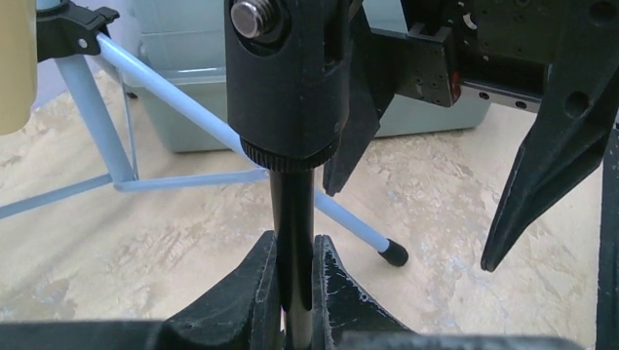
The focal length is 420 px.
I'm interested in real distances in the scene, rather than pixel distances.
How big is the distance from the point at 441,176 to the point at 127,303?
13.58 inches

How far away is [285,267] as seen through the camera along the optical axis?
0.111m

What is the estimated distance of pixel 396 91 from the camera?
25.8cm

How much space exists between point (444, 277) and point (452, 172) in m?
0.144

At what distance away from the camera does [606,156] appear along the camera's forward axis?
0.502 meters

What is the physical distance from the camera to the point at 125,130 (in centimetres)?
54.7

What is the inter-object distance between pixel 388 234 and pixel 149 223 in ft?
0.799

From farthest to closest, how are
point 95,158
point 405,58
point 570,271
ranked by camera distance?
point 95,158, point 570,271, point 405,58

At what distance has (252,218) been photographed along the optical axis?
436 millimetres

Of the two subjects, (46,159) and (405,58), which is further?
(46,159)

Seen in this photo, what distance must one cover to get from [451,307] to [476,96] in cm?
20.8

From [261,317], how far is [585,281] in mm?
404

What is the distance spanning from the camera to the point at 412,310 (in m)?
0.360

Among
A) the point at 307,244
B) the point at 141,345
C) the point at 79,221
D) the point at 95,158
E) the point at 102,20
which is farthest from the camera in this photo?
the point at 95,158

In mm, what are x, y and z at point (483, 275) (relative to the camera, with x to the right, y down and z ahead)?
(161, 93, 384)

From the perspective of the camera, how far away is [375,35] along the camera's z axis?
225 millimetres

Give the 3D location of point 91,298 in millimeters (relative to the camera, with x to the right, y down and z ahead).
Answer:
(-193, 109, 375)

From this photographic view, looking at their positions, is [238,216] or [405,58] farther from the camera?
[238,216]

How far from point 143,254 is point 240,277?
0.342 metres

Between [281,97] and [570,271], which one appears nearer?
[281,97]

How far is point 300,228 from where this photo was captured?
104 millimetres

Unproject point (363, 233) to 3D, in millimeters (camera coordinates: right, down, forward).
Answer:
(47, 51, 368)

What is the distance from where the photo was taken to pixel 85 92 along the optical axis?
0.313 metres
